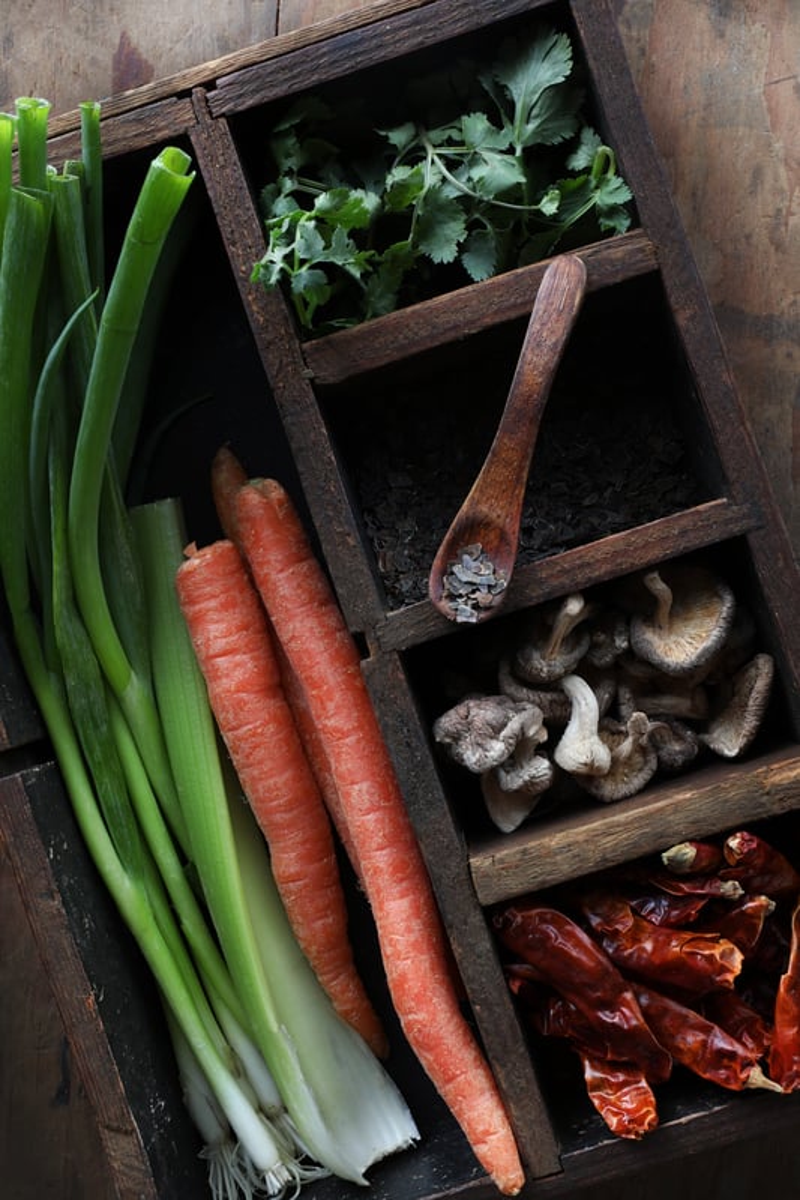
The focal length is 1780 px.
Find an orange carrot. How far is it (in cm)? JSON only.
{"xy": [375, 822], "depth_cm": 49.2}
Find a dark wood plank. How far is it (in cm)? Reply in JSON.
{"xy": [285, 373], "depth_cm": 46.4}
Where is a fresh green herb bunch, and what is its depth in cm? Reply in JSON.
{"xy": [436, 191], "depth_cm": 45.8}
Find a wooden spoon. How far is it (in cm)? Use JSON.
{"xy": [506, 458], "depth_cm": 45.2}
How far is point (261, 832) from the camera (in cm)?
51.7
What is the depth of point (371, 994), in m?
0.525
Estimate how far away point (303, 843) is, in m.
0.502
